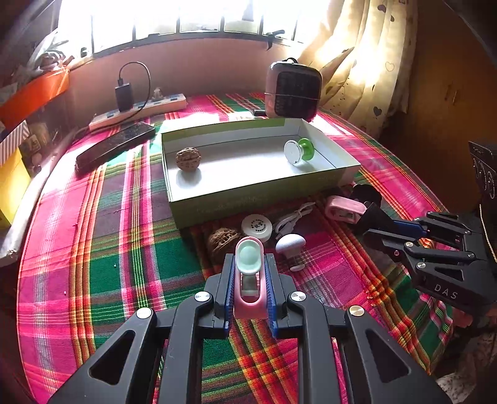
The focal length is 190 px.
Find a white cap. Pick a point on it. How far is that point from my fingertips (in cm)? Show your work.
Where the fingertips would meet: at (248, 260), depth ≈ 13.1 cm
White cap: at (256, 227), depth ≈ 16.2 cm
Forward = object depth − fingertip depth = 16.2 − 13.1 = 3.1 cm
Right of the fingertips ≈ 0.7 cm
Down from the fingertips ≈ -2.1 cm
Straight-line distance = √(forward² + right² + down²) = √(3.1² + 0.7² + (-2.1)²) = 3.8 cm
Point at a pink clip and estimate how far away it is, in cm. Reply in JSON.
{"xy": [345, 210], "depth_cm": 18.4}
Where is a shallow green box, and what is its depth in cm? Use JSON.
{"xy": [236, 202], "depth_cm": 17.7}
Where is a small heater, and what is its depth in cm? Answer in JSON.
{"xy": [294, 90], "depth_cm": 31.6}
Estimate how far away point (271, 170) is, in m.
0.248
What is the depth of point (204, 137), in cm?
26.4
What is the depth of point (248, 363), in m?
0.103
